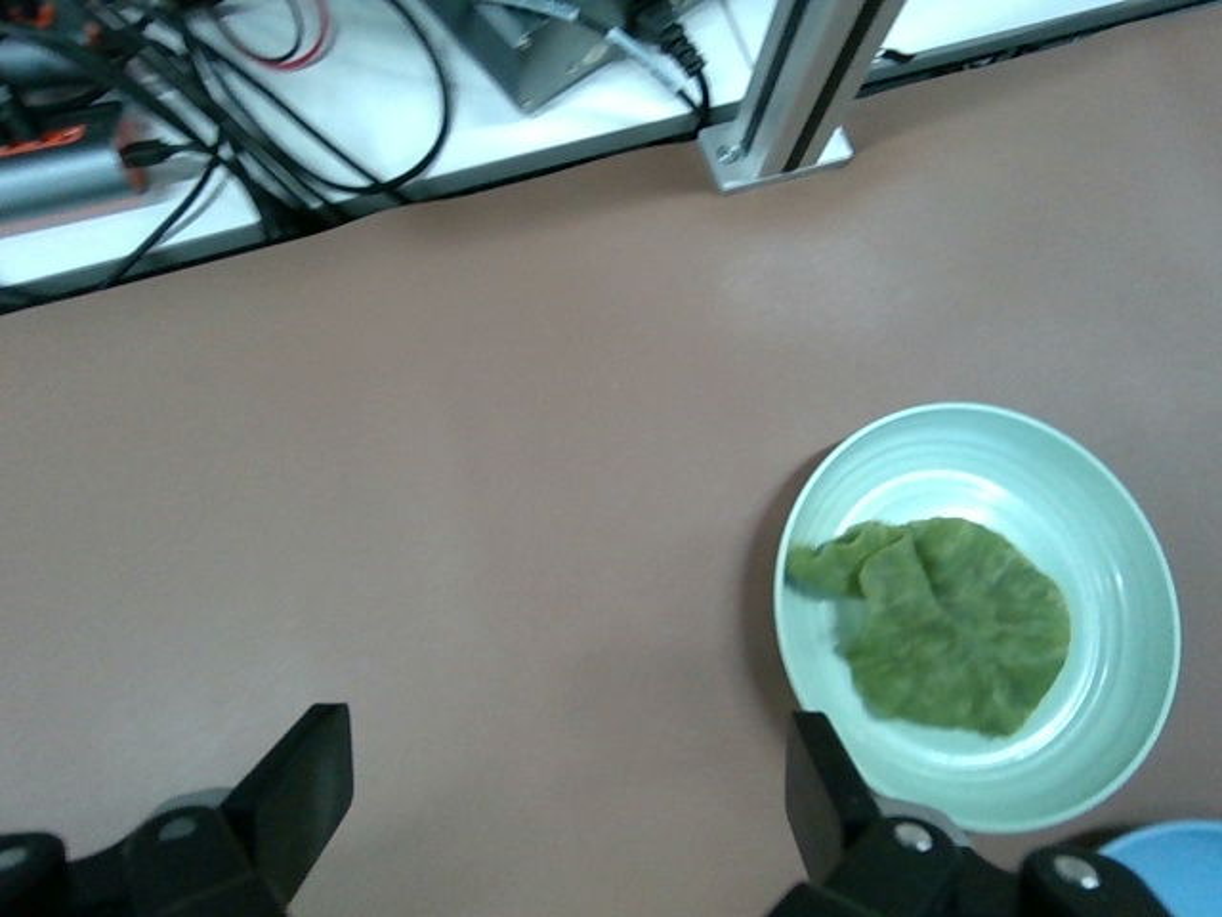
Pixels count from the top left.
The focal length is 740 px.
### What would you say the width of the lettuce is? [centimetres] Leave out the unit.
12

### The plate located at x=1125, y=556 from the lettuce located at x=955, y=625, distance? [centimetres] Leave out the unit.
10

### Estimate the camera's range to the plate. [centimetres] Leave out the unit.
37

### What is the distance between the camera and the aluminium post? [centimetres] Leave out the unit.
35

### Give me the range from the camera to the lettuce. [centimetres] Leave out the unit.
36

